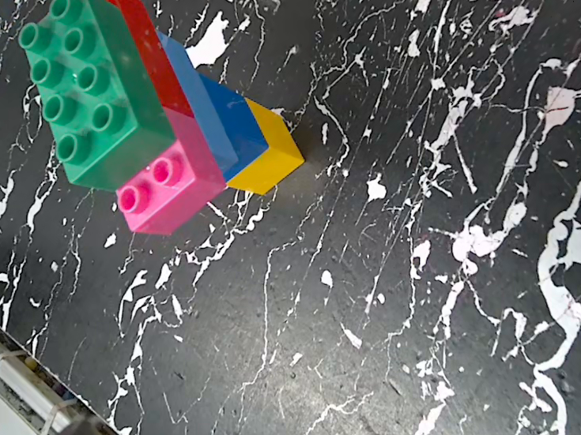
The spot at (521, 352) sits 24 centimetres from the camera.
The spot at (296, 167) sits 31 centimetres from the camera.
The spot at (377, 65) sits 29 centimetres from the camera.
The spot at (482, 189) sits 25 centimetres from the camera.
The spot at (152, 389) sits 34 centimetres from the camera.
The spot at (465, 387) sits 25 centimetres from the camera.
